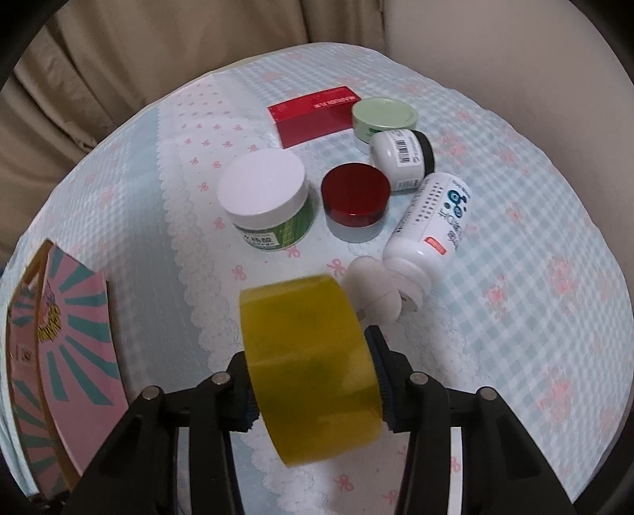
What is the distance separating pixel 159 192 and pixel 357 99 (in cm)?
26.1

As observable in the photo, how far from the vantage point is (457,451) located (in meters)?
0.114

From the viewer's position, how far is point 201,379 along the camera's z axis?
16.1 centimetres

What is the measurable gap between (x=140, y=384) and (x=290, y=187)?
0.707 ft

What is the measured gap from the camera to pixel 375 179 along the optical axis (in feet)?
0.555

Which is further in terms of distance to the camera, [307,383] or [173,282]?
[173,282]

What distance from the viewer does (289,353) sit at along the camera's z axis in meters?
0.073

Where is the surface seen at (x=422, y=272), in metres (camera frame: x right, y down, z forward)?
(0.066, 0.002, 0.143)

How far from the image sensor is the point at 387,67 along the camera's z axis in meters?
0.335

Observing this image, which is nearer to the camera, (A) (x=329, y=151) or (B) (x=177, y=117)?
(A) (x=329, y=151)

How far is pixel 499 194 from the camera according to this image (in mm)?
191

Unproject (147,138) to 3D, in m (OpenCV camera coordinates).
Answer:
(-0.307, -0.237, 0.312)

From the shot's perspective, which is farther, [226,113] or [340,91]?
[226,113]

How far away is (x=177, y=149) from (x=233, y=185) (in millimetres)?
212

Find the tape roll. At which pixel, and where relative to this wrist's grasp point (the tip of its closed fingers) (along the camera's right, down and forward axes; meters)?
(309, 369), offset (-0.003, -0.006, -0.058)

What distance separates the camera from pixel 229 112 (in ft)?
0.978

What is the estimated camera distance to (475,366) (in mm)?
138

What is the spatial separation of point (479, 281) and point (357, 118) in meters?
0.186
